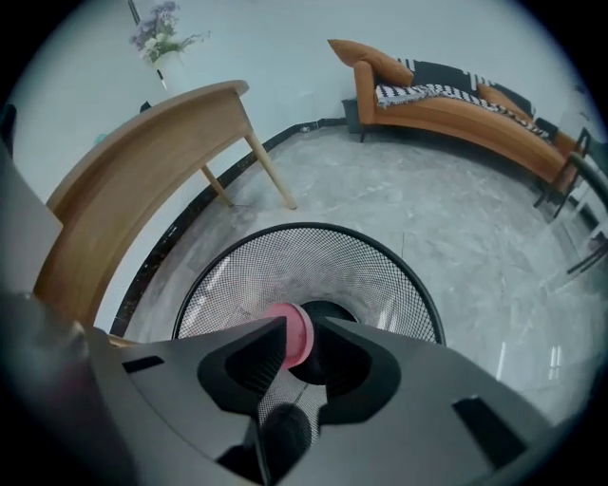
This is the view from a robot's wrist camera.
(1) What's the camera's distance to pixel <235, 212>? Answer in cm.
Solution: About 71.1cm.
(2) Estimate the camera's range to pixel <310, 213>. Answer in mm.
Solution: About 553mm.
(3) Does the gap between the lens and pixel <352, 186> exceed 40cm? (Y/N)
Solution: Y.
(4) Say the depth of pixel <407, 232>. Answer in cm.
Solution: About 39.9cm.
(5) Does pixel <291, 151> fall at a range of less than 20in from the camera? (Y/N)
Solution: N.
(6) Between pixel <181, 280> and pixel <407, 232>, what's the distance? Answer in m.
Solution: About 0.914m.
